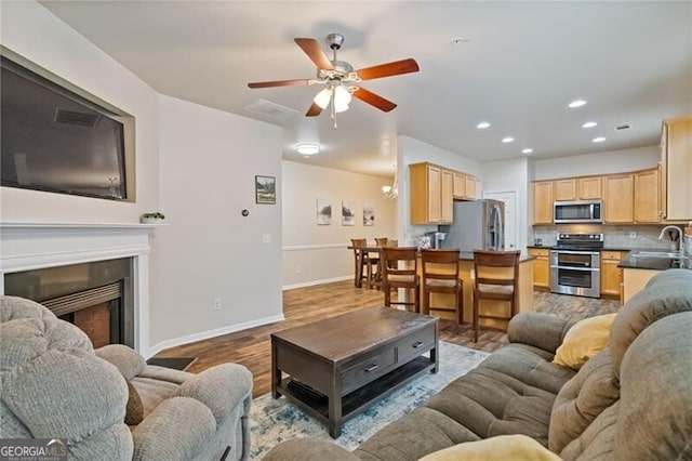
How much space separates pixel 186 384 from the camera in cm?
138

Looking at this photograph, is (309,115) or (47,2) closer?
(47,2)

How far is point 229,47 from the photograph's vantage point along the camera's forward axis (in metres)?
2.52

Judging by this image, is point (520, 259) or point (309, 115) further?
point (520, 259)

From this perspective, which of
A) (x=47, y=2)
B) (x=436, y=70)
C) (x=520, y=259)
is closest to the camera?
(x=47, y=2)

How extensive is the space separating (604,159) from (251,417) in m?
7.20

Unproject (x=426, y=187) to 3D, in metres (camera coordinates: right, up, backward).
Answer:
(1.20, 0.64, -4.89)

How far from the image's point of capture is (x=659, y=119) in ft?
13.9

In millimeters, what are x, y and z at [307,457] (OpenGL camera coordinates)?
(-110, -651, -940)

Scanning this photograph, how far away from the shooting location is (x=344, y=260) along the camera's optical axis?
8023mm

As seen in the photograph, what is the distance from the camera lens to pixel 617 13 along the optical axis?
214 cm

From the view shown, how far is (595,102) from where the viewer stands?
3656 millimetres

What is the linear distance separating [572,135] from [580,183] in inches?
64.9

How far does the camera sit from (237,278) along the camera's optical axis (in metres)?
4.08

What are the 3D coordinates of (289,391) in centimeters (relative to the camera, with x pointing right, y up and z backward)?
(-40, -113, -230)

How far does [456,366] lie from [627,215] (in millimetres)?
5027

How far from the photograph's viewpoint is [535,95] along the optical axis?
349 centimetres

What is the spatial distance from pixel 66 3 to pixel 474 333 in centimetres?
440

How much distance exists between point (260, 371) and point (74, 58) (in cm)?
278

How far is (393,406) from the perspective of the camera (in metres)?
2.29

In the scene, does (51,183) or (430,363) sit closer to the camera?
(51,183)

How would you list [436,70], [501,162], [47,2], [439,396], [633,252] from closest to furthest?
[439,396] < [47,2] < [436,70] < [633,252] < [501,162]

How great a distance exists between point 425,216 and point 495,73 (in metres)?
2.33
